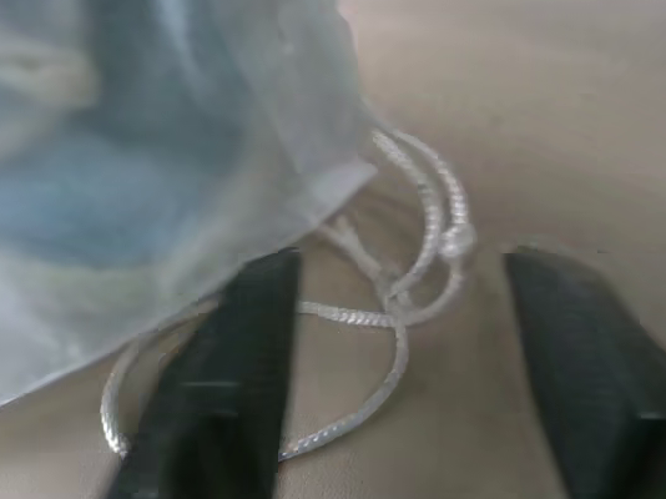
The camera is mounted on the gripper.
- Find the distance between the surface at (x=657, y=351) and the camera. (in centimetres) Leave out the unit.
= 6.5
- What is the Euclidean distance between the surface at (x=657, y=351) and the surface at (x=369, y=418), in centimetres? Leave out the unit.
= 5.8
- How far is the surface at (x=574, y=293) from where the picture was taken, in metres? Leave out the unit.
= 0.077
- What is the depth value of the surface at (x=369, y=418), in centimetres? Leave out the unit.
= 10.4
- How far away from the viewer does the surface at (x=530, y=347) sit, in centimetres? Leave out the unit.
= 8.1
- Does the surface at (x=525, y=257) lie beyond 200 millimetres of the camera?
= No
